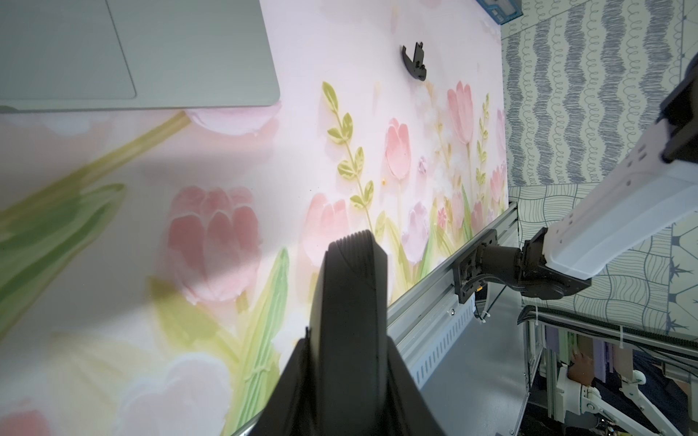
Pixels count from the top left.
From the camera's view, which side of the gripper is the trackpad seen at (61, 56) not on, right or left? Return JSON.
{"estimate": "right"}
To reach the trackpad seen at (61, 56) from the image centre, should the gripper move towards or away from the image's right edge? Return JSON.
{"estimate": "away from"}
